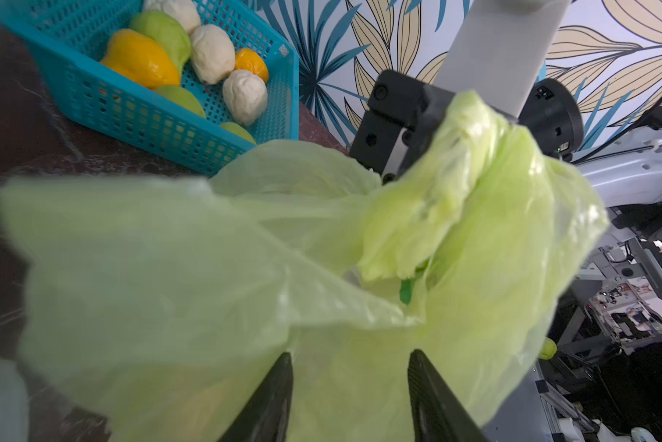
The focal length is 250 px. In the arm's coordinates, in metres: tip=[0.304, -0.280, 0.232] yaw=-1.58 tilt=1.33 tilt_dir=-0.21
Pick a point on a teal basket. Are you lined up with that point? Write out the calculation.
Teal basket: at (66, 30)
Going straight down, the gripper lands at: (193, 428)
Error right in the picture ≈ -0.260 m
Error up in the picture ≈ 0.276 m
Picture right, in the arm's axes = (cos(yaw), sin(yaw)) = (cos(-1.58), sin(-1.58)) = (-0.009, -1.000)
Picture up, in the arm's axes = (-sin(yaw), cos(yaw)) = (1.000, -0.009)
Move = error right × picture right + error up × picture up = -0.260 × (-0.009, -1.000) + 0.276 × (1.000, -0.009) = (0.278, 0.258) m
New position = tip + move = (0.304, -0.280) + (0.278, 0.258) = (0.582, -0.022) m
Length of the move = √(0.278² + 0.258²) = 0.379 m
Lined up (within 0.02 m)? 0.379 ≥ 0.02, so no
